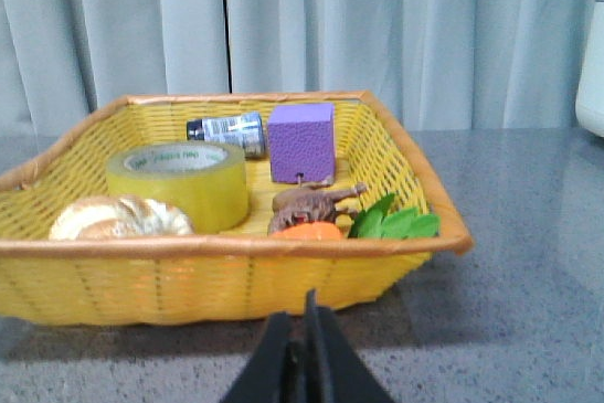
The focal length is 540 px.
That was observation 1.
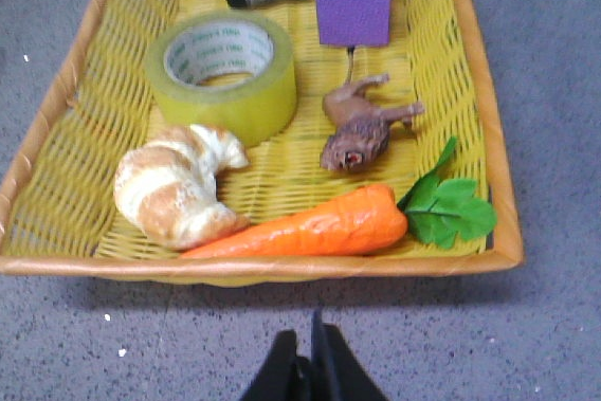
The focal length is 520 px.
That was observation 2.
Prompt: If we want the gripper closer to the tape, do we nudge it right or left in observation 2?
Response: left

